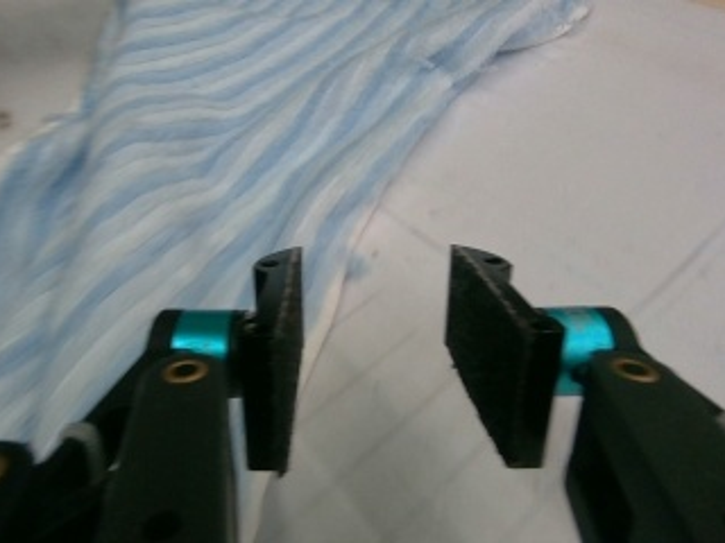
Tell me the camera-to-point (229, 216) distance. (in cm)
Approx. 20.3 cm
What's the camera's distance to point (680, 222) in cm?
Approx. 18.8 cm
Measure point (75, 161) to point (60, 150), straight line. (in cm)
Approx. 1.5 cm
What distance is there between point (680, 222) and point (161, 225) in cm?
Approx. 19.9 cm
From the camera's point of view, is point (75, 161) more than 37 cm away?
No
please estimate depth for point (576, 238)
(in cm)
Approx. 18.6 cm
